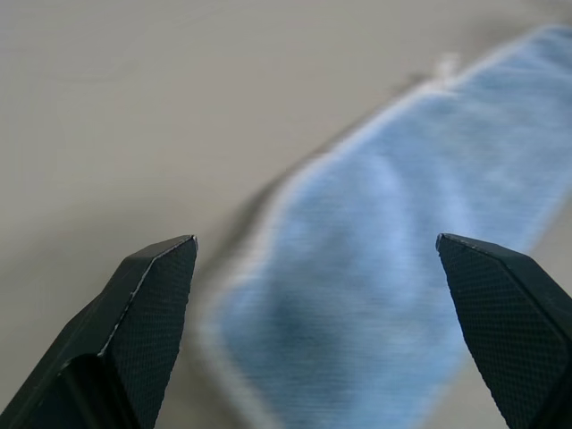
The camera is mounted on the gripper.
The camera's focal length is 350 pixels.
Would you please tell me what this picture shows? A blurry close-up shows a light blue cloth with a whitish edge lying on a plain greyish surface, with two dark gripper fingers at the lower left and right.
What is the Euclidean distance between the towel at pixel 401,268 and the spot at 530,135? Approximately 153 mm.
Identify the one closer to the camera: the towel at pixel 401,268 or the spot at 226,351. The spot at 226,351.
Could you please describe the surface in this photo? It is a plain, smooth-looking surface in a greyish-beige colour.
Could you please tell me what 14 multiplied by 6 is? It is 84
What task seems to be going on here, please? Possibly picking up or folding a cloth
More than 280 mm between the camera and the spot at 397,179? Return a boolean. False
